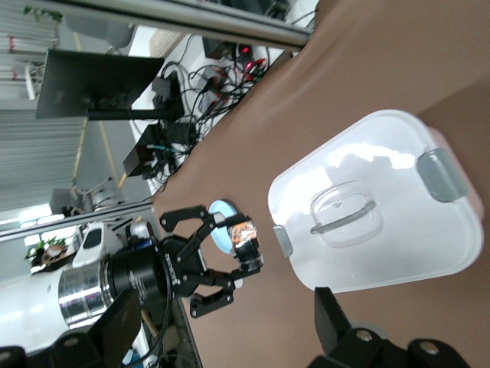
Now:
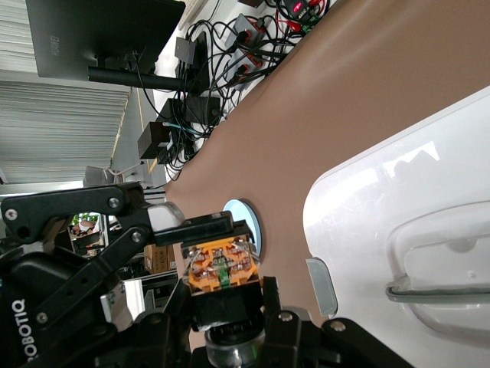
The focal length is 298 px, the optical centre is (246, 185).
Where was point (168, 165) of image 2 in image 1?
[153, 179]
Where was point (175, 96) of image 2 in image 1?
[156, 123]
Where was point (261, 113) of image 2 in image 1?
[231, 135]
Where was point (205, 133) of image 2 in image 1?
[186, 151]
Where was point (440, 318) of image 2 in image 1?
[335, 239]
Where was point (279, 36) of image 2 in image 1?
[238, 81]
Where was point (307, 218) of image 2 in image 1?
[270, 204]
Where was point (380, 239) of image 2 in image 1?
[307, 208]
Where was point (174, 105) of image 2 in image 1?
[157, 130]
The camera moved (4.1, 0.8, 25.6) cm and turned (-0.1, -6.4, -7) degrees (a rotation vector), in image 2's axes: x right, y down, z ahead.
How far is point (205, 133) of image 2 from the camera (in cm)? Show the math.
Match in image 1: (186, 151)
Lens distortion: small
Without the rotation = (186, 151) rotated by (0.1, 6.4, 7) degrees = (224, 146)
Shift in x = 224 - 205 = 19 px
Pixels from centre = 224 - 246 = -22 px
Depth = (focal length × move right - pixels from centre × move ahead) / shift = (298 × 4.1 - (-22) × 25.6) / 19 = (1221.8 - (-563.2)) / 19 = 1785 / 19 = 93.9 cm
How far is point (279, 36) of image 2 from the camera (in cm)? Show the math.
Match in image 1: (238, 81)
Lens distortion: small
Without the rotation = (238, 81) rotated by (0.1, 6.4, 7) degrees = (284, 82)
Shift in y = 82 - 36 = 46 px
Pixels from centre = 82 - 185 = -103 px
Depth = (focal length × move down - pixels from centre × move ahead) / shift = (298 × 0.8 - (-103) × 25.6) / 46 = (238.4 - (-2636.8)) / 46 = 2875.2 / 46 = 62.5 cm
